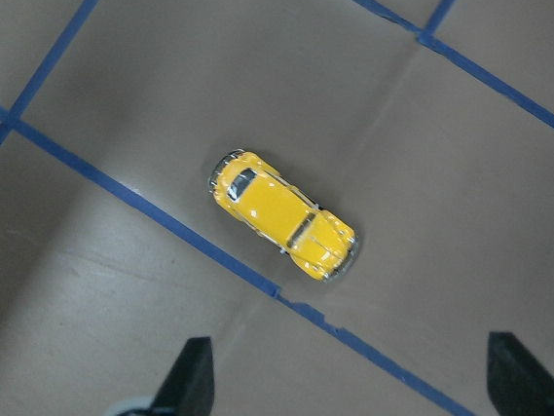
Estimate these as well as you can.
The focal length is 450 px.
Prompt: teleop check: sideways distance from claw to the car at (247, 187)?
Response: 60 mm left

Prompt: How far from the camera would you say the car is?
Response: 326 mm

Prompt: Going by the picture from the wrist, should the gripper shift up or shift down to point at the car?
Response: up

